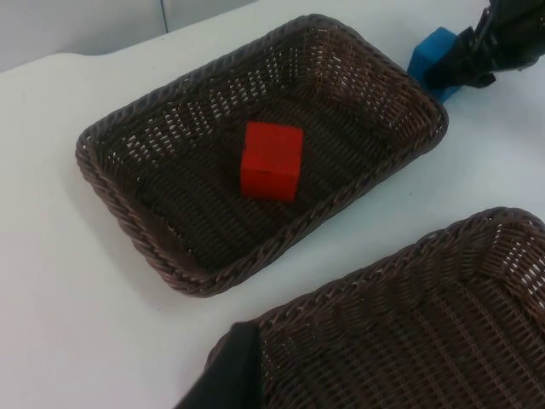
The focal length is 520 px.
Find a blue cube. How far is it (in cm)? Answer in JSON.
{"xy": [434, 47], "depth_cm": 53.9}
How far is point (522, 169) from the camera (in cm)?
52.9
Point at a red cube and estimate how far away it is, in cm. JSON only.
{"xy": [273, 148], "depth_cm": 44.2}
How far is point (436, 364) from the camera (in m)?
0.094
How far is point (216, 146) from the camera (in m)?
0.510
